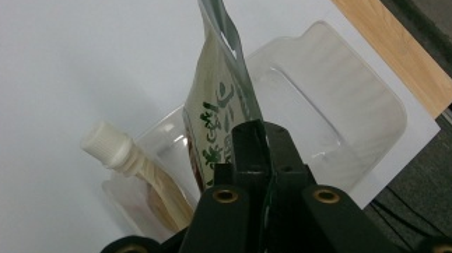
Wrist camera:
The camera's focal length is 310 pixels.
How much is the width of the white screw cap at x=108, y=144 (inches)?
0.8 in.
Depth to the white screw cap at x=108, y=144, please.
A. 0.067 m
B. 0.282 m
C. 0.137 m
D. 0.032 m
C
